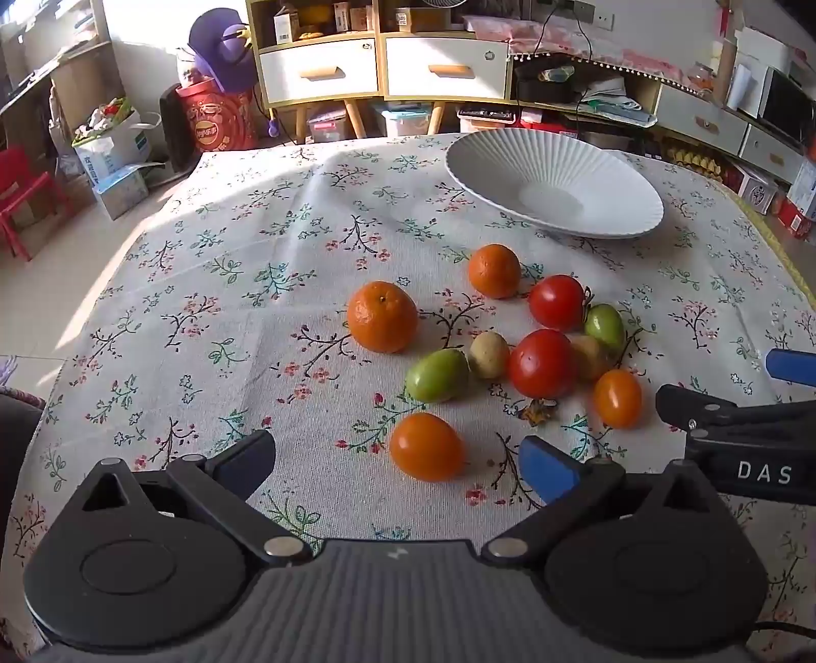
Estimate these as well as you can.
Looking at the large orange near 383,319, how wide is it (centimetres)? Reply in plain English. The width of the large orange near 383,319 is 4.0 centimetres.
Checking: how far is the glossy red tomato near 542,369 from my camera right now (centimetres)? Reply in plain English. Looking through the camera, the glossy red tomato near 542,369 is about 18.5 centimetres away.
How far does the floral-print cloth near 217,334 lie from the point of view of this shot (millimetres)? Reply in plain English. The floral-print cloth near 217,334 appears at a camera distance of 242 millimetres.
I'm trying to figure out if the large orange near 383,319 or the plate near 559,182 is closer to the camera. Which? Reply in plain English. In this photo, of the large orange near 383,319 and the plate near 559,182, the one closer to the camera is the large orange.
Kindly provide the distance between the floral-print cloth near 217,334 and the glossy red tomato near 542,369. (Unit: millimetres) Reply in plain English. The Euclidean distance from the floral-print cloth near 217,334 to the glossy red tomato near 542,369 measures 207 millimetres.
